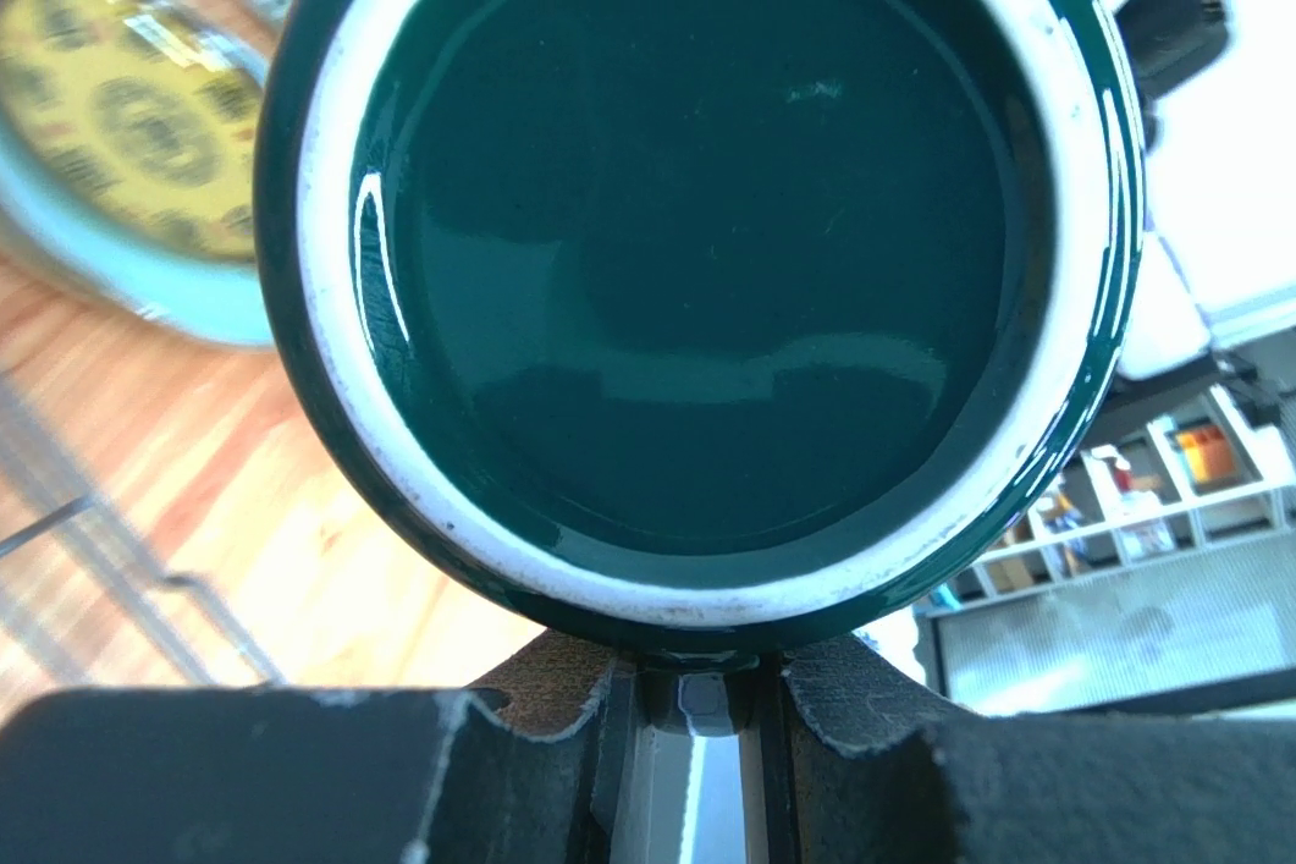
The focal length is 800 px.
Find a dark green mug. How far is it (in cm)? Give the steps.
Pixel: (701, 248)
Edges: (274, 329), (1121, 329)
Apparent size = 1121 - 274 = 847 px
Physical size ≈ 8.7 cm
Distance from the camera = focal length × physical size / apparent size = 800 × 8.7 / 847 = 8.2 cm
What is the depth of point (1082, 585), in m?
4.658
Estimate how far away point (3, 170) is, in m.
0.304
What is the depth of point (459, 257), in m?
0.091
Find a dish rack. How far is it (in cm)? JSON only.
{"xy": [55, 490], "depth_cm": 31.7}
